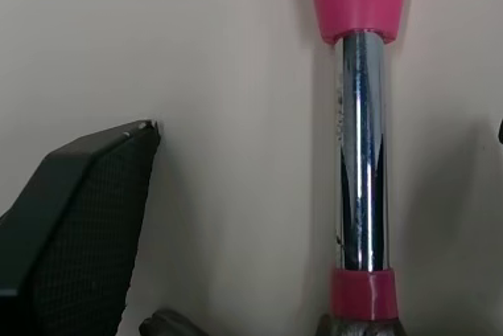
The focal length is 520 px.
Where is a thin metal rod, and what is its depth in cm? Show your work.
Pixel: (362, 111)
Edges: (359, 32), (363, 270)
Span in the image = √((363 − 359)² + (270 − 32)²) = 238 px
Physical span ≈ 4.3 cm
Depth = focal length × physical span ÷ span in the image = 520 × 4.3 ÷ 238 = 9.4 cm
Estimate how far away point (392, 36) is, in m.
0.10
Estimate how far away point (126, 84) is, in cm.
10.6
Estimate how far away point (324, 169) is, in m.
0.10
